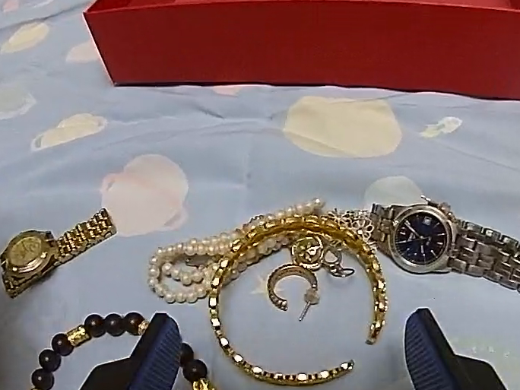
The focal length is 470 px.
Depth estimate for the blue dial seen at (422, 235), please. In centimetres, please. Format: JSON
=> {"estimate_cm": 15.9}
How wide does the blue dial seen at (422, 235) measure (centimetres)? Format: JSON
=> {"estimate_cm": 1.9}
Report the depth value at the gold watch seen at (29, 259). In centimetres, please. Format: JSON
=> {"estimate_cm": 16.7}
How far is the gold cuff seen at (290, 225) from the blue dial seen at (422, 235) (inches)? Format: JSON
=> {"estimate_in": 1.9}
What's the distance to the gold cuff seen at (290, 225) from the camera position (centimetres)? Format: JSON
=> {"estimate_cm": 16.9}
